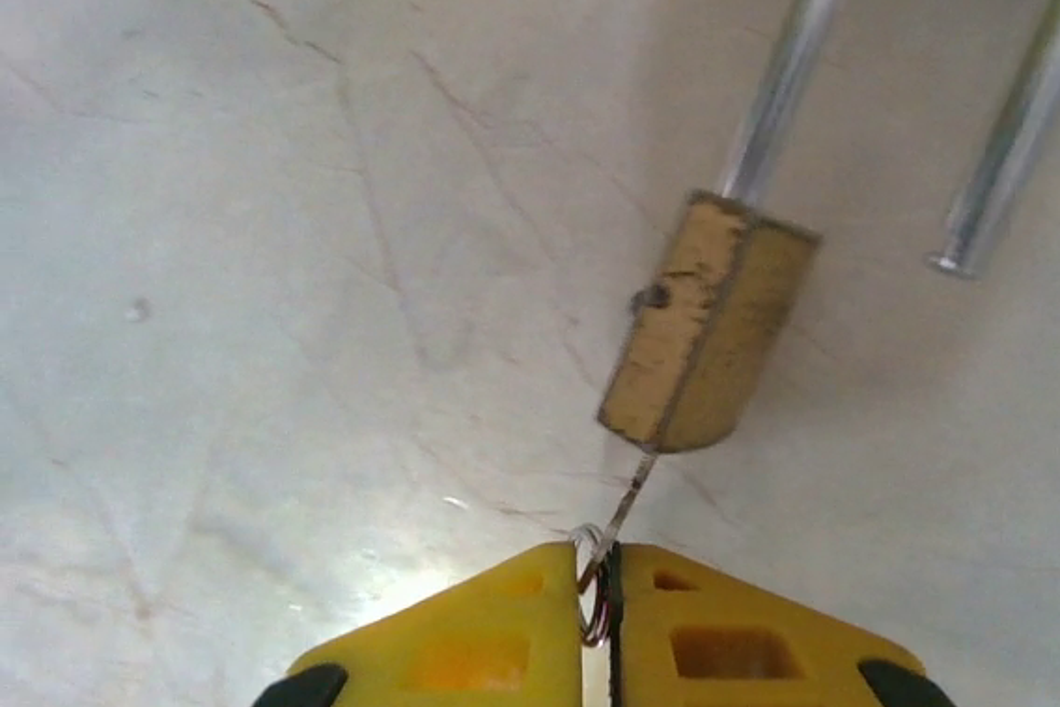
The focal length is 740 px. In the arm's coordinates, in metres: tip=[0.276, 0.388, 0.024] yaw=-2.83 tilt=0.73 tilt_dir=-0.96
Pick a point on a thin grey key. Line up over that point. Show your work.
Thin grey key: at (629, 506)
Going straight down, the gripper lands at: (620, 578)
Gap right in the picture ≈ 0.002 m
Gap up in the picture ≈ 0.010 m
Picture right, in the arm's axes = (cos(yaw), sin(yaw)) = (cos(-2.83), sin(-2.83)) = (-0.952, -0.307)
Picture up, in the arm's axes = (-sin(yaw), cos(yaw)) = (0.307, -0.952)
Move = gap right * picture right + gap up * picture up = 0.002 * (-0.952, -0.307) + 0.010 * (0.307, -0.952) = (0.001, -0.010) m
New position = tip + move = (0.276, 0.388) + (0.001, -0.010) = (0.277, 0.378) m
Distance to move = sqrt(0.001^2 + (-0.010)^2) = 0.010 m
Lined up before moving (within 0.02 m)? 0.010 < 0.02, so yes
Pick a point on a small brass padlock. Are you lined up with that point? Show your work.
Small brass padlock: at (710, 331)
Going straight down, the gripper lands at: (620, 578)
Gap right in the picture ≈ 0.017 m
Gap up in the picture ≈ 0.028 m
Picture right, in the arm's axes = (cos(yaw), sin(yaw)) = (cos(-2.83), sin(-2.83)) = (-0.952, -0.307)
Picture up, in the arm's axes = (-sin(yaw), cos(yaw)) = (0.307, -0.952)
Move = gap right * picture right + gap up * picture up = 0.017 * (-0.952, -0.307) + 0.028 * (0.307, -0.952) = (-0.008, -0.032) m
New position = tip + move = (0.276, 0.388) + (-0.008, -0.032) = (0.268, 0.356) m
Distance to move = sqrt((-0.008)^2 + (-0.032)^2) = 0.033 m
Lined up (within 0.02 m)? 0.033 >= 0.02, so no
